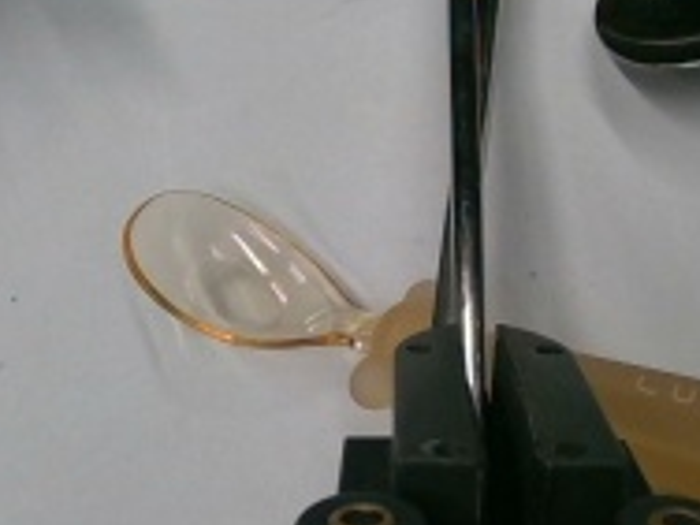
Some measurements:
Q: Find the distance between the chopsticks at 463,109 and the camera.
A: Approximately 13.0cm
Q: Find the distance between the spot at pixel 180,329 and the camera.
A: Approximately 15.8cm
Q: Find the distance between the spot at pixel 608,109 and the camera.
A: Approximately 15.7cm
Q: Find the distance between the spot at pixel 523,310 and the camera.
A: Approximately 14.1cm
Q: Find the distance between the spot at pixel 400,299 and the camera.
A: Approximately 14.8cm
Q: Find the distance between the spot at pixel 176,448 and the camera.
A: Approximately 14.6cm
